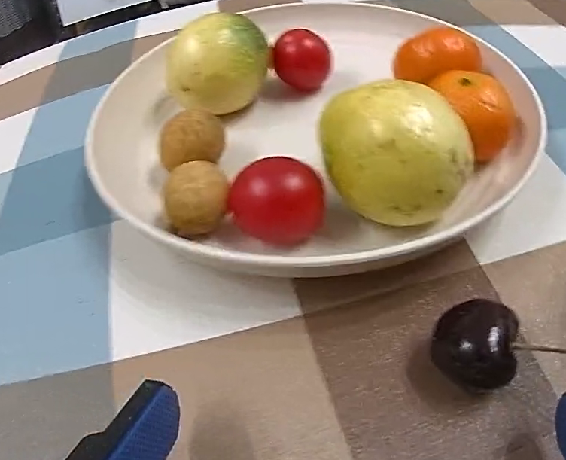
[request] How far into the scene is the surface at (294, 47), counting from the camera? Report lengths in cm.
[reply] 25.4
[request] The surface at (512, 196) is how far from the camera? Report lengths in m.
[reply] 0.167
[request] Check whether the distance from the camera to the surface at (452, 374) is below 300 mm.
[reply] Yes.
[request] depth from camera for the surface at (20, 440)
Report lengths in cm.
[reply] 15.2
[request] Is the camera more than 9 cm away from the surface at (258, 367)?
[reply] Yes.
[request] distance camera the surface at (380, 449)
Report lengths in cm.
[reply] 14.0
